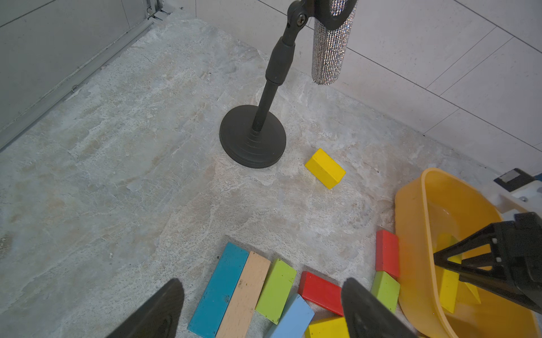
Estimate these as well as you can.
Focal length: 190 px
Q: Next: overall length of the yellow block @ (324, 168). (Unit: cm)
A: 5.5
Q: how far is the blue bar @ (209, 312) from the red block @ (319, 291) in real life
(Unit: cm)
A: 12.8
Q: Estimate how far from the lens the red block @ (319, 291) is. (Unit: cm)
A: 23.1
